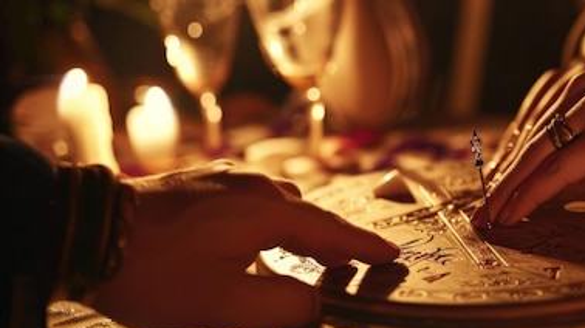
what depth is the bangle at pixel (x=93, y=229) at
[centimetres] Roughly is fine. 73 centimetres.
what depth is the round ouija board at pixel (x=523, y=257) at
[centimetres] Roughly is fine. 81 centimetres.
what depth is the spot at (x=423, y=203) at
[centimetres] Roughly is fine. 92 centimetres.
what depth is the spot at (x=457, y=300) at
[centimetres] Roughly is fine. 76 centimetres.
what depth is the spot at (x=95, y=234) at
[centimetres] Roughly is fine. 73 centimetres.
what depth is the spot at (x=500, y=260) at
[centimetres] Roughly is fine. 81 centimetres.
